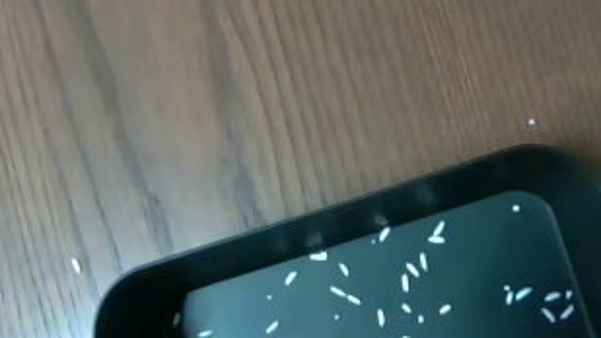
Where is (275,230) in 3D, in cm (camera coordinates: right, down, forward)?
(-0.9, 2.3, 23.7)

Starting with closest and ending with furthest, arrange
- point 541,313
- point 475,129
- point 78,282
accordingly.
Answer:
point 541,313 < point 475,129 < point 78,282

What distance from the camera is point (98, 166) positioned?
28.5cm

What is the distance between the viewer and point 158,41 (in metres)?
0.289

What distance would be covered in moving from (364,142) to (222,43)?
2.99 inches

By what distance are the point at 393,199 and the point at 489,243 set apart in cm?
4.4

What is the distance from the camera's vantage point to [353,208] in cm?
23.5

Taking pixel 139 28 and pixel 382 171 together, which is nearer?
pixel 382 171

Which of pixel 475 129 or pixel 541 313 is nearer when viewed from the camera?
pixel 541 313

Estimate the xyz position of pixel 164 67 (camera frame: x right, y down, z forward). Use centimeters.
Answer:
(-5.8, -4.3, 28.6)

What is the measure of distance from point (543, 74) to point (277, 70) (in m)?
0.109

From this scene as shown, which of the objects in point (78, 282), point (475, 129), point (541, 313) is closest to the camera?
point (541, 313)

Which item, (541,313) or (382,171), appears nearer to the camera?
(541,313)

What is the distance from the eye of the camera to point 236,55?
28.0cm

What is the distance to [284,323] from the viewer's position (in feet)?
0.828

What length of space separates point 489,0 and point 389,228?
0.101 metres

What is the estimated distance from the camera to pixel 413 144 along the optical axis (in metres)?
0.257

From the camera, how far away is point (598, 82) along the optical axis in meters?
0.245

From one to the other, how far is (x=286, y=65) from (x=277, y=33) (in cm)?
1.4

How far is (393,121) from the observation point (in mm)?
260

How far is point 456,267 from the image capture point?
24.1cm

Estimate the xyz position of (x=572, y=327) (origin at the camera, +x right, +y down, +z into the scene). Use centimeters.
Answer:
(10.4, 6.0, 22.9)

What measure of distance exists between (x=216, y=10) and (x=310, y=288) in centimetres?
12.7
